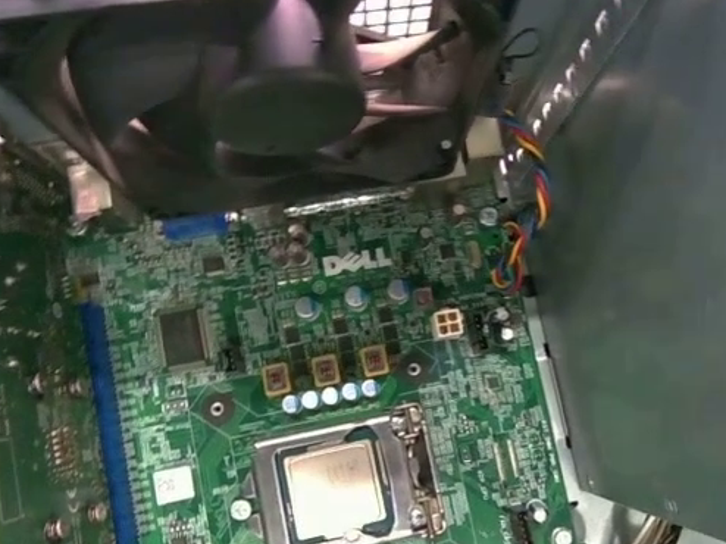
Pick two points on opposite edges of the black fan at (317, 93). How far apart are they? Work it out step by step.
Actual size ≈ 9.2 cm
Opposite edges: (50, 121), (493, 75)
Apparent size = √((493 - 50)² + (121 - 75)²) = 445 px
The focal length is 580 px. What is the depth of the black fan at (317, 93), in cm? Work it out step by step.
Distance = focal length × actual size / apparent size = 580 × 9.2 / 445 = 12.0 cm
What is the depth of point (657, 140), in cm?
14.0
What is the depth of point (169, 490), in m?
0.21
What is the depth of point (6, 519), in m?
0.14
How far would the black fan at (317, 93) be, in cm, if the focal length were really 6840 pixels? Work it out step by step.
Distance = focal length × actual size / apparent size = 6840 × 9.2 / 445 = 141.4 cm
